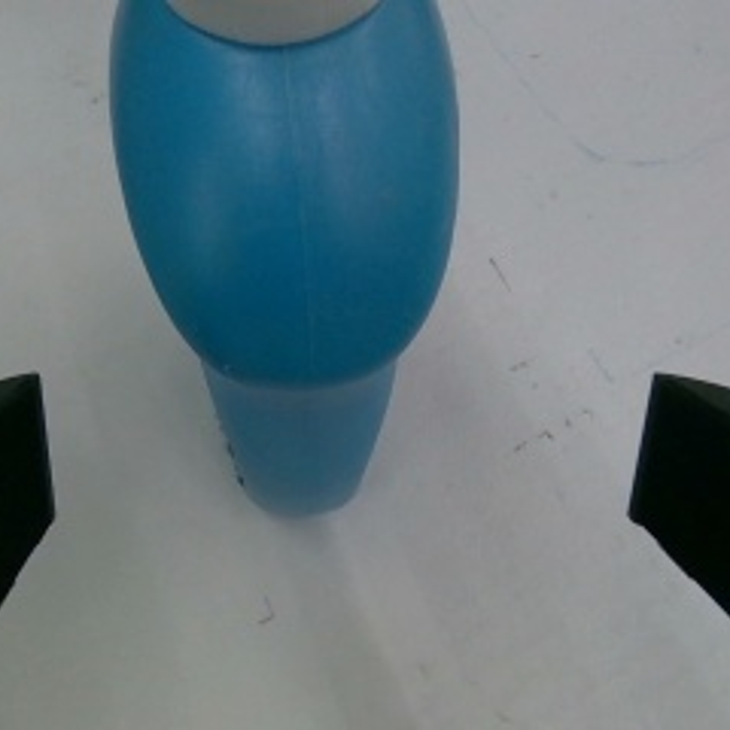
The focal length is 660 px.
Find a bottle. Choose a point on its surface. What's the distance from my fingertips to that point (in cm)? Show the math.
Where the fingertips would meet: at (334, 402), depth ≈ 11.2 cm
Bottle: at (293, 229), depth ≈ 8.8 cm
Forward = object depth − fingertip depth = 8.8 − 11.2 = -2.4 cm
Right of the fingertips ≈ -0.7 cm
Down from the fingertips ≈ -2.4 cm
Total distance = √(forward² + right² + down²) = √((-2.4)² + (-0.7)² + (-2.4)²) = 3.5 cm
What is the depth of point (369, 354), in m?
0.097
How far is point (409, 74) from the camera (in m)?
0.087
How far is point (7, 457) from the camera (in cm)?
8.5
